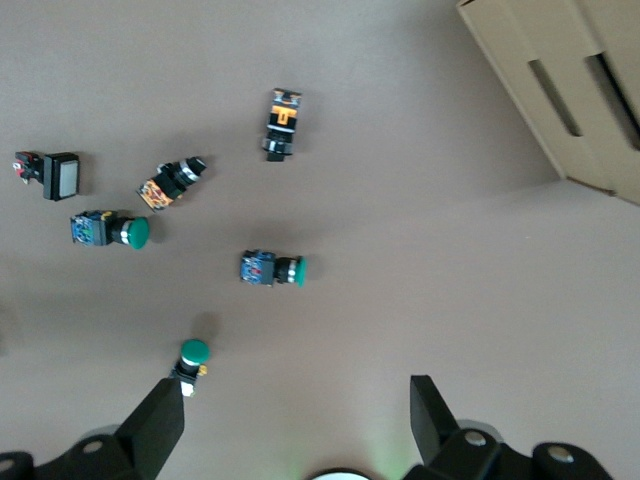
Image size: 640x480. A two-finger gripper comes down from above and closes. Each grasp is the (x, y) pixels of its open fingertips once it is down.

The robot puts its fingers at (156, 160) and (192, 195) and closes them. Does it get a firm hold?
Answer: Yes

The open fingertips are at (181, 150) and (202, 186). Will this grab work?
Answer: Yes

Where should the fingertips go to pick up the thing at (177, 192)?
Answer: [[154, 159], [193, 197]]

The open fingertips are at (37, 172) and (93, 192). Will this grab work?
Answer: Yes

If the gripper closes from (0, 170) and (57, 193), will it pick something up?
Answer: No

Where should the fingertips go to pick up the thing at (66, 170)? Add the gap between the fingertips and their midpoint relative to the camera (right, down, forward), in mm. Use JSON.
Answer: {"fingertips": [[62, 141], [66, 206]], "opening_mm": 76, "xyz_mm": [-296, -77, 440]}

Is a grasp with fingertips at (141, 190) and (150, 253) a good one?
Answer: No

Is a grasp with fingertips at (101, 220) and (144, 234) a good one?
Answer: No

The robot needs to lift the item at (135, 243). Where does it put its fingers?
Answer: [[112, 203], [115, 248]]

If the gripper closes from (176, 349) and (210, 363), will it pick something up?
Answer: Yes

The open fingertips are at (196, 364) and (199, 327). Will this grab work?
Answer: No

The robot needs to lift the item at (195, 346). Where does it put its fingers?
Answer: [[175, 350], [215, 365]]

